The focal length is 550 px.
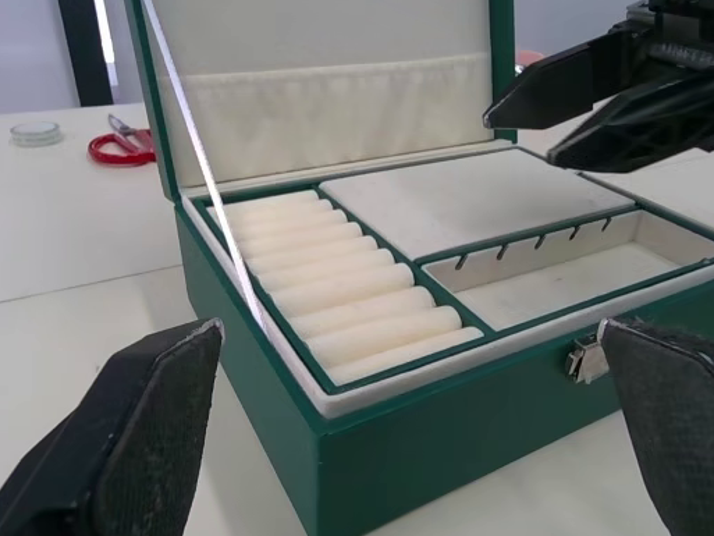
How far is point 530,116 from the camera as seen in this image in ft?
0.807

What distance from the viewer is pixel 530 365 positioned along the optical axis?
179 millimetres

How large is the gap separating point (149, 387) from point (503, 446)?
158 mm

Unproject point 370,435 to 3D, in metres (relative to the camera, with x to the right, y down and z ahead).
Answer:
(0.004, 0.048, 0.154)

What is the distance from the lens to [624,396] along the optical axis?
0.300ft

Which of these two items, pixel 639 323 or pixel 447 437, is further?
pixel 447 437

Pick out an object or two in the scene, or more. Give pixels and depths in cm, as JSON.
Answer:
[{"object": "small round dish", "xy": [35, 130], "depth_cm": 51.2}]

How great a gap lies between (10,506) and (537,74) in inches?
9.38

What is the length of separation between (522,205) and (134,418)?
24.5 cm

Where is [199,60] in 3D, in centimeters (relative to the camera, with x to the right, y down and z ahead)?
(-7.8, -10.3, 27.5)

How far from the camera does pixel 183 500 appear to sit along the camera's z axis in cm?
7.9

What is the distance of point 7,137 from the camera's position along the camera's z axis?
526mm

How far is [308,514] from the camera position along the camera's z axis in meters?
0.170

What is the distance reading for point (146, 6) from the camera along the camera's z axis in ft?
0.785

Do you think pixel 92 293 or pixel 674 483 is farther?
pixel 92 293

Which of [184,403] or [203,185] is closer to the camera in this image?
[184,403]

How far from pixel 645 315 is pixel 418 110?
19.4 cm

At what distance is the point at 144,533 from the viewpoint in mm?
65
